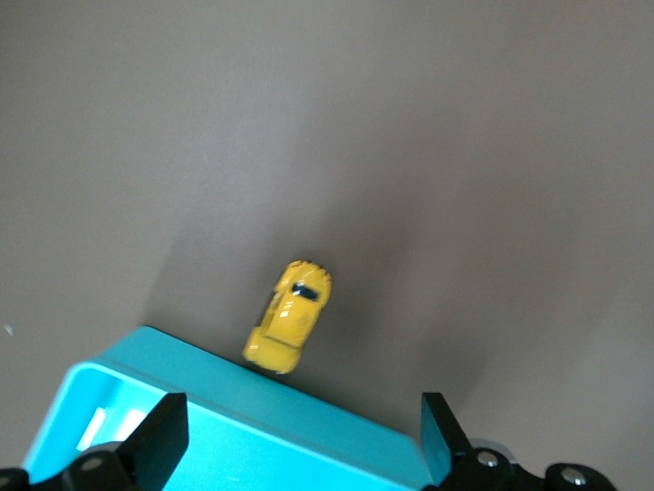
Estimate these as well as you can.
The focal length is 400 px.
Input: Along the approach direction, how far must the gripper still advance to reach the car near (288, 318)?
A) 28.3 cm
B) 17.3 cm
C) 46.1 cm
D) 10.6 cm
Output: B
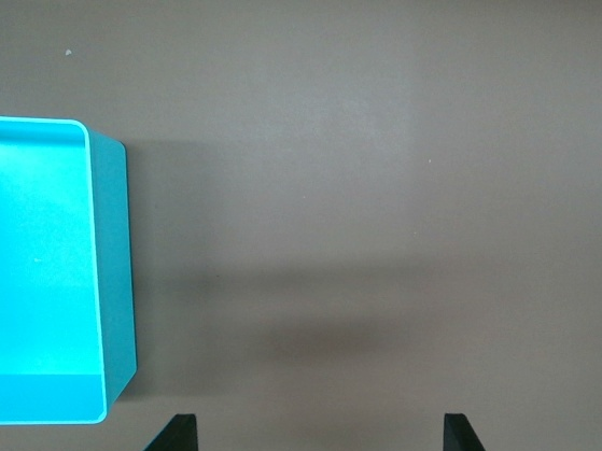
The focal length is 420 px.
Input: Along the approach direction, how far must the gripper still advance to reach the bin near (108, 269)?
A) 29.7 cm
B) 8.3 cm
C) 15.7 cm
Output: A
